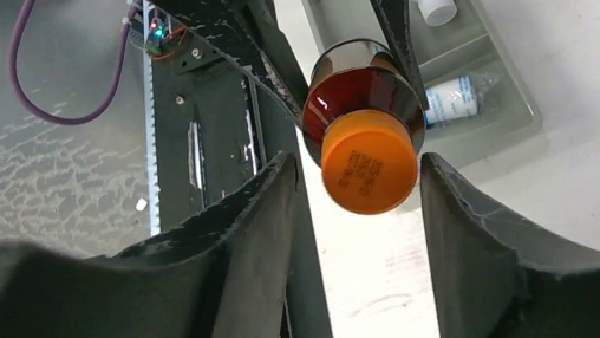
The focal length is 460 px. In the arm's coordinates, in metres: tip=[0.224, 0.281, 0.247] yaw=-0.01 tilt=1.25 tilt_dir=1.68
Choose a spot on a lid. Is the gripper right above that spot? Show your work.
Lid: at (369, 163)
Where the gripper would land: (359, 161)
Offset right in the image ≈ 0.009 m
Offset up in the image ≈ -0.005 m
Image right, in the arm's axes = (cos(yaw), sin(yaw)) = (cos(-0.01), sin(-0.01)) = (1.000, -0.010)
Image up, in the arm's axes = (-sin(yaw), cos(yaw)) = (0.010, 1.000)
Move = offset right × image right + offset up × image up = 0.009 × (1.000, -0.010) + (-0.005) × (0.010, 1.000) = (0.009, -0.005) m
Target = tip + move = (0.224, 0.281) + (0.009, -0.005) = (0.233, 0.276) m
Length of the move = √(0.009² + (-0.005)²) = 0.010 m
Lined up (within 0.02 m)? 0.010 < 0.02, so yes
